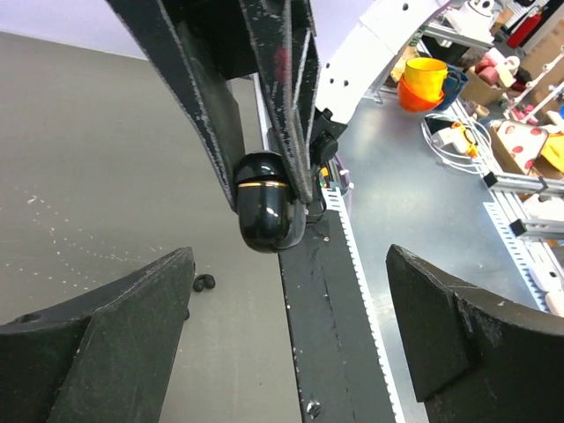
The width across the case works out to 27 mm.
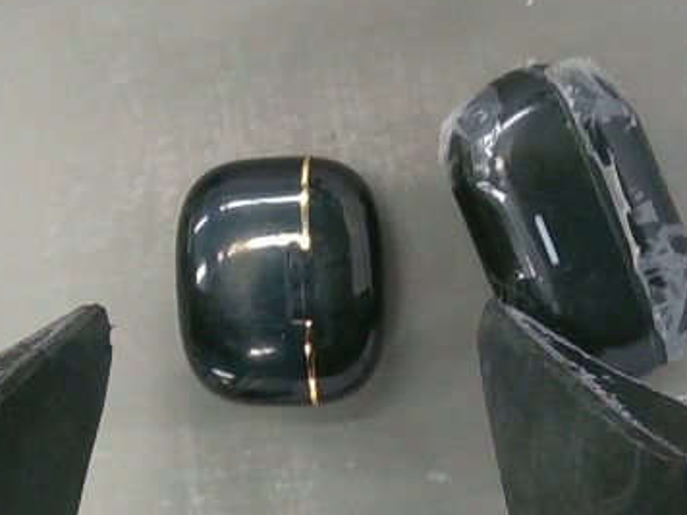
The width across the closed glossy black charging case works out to 43 mm.
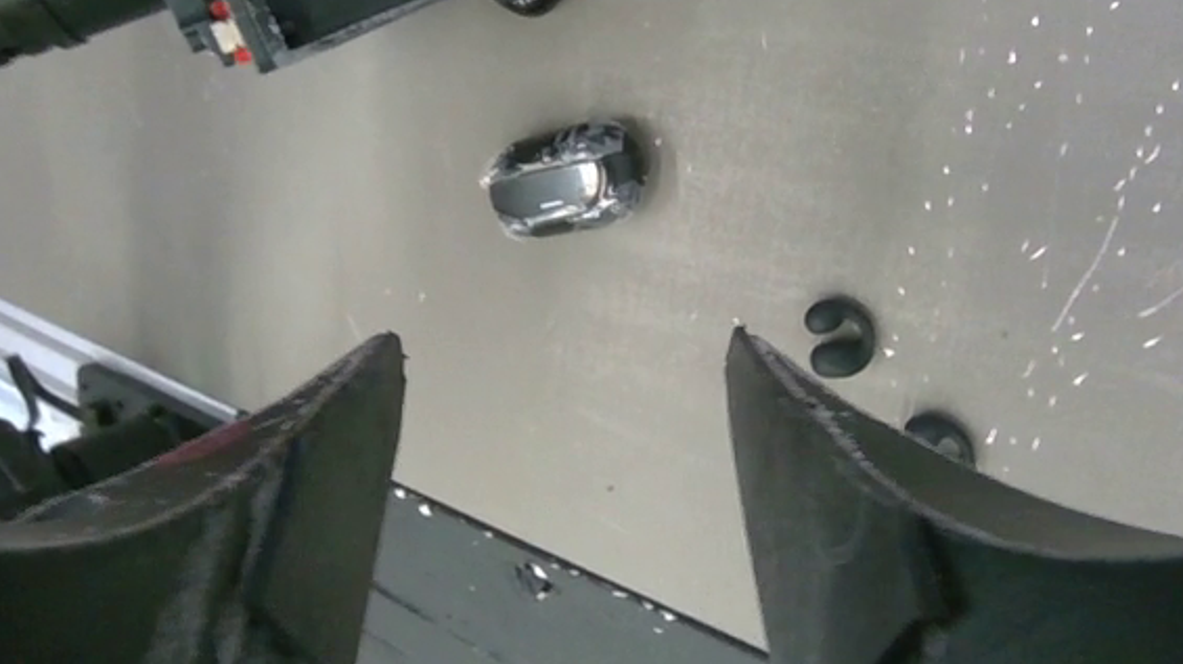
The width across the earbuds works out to 18 mm.
